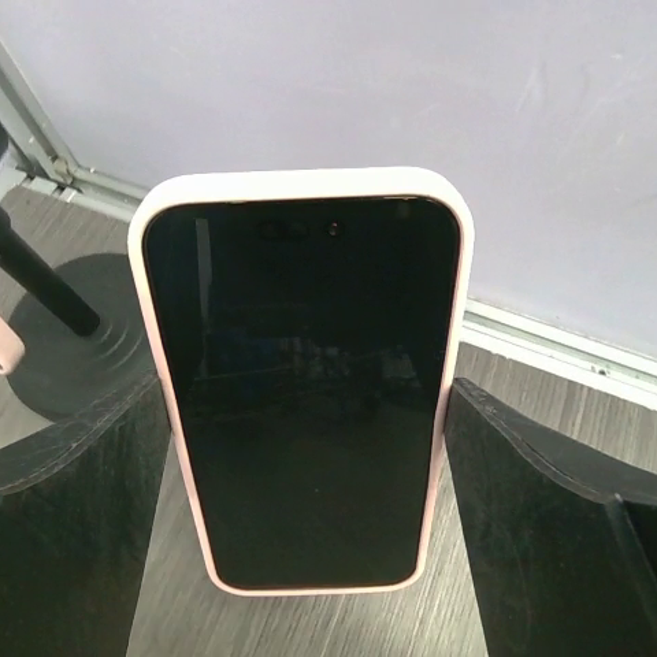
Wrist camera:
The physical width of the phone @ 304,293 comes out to 73 millimeters.
